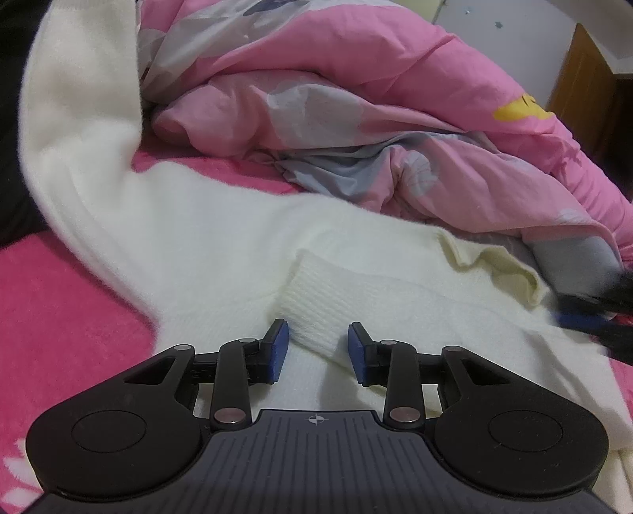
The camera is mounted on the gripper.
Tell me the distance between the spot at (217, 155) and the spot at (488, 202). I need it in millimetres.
About 305 mm
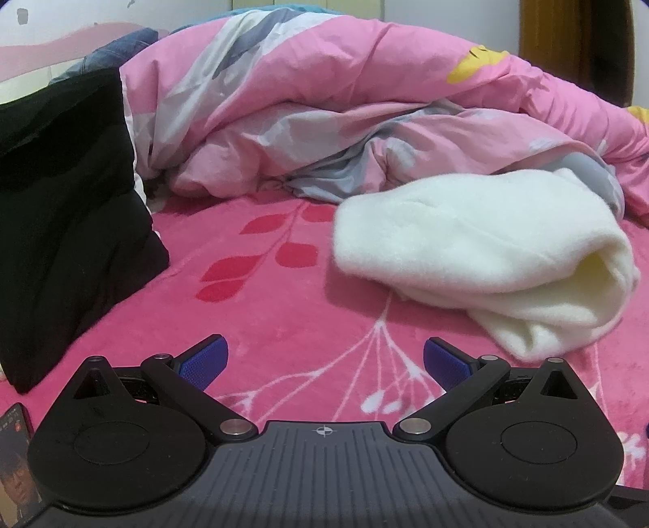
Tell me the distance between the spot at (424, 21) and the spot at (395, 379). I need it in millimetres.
About 2493 mm
